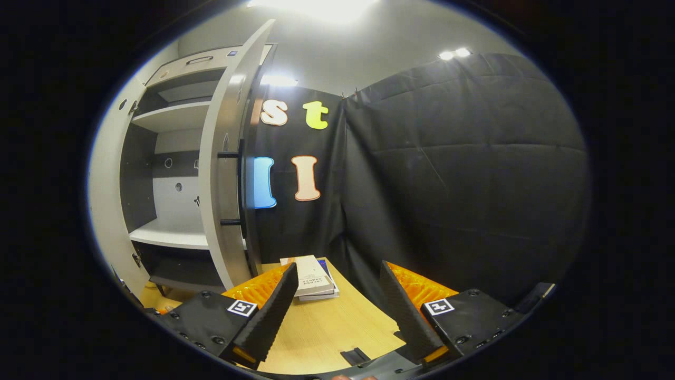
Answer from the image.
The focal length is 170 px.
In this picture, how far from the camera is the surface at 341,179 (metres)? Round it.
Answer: 1.11 m
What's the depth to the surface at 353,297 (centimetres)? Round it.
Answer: 58 cm
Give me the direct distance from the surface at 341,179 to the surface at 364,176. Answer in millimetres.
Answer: 189 mm
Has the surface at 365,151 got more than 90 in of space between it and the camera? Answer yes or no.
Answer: no
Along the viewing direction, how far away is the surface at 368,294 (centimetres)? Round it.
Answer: 86 cm
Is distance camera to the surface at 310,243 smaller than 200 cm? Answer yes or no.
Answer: yes
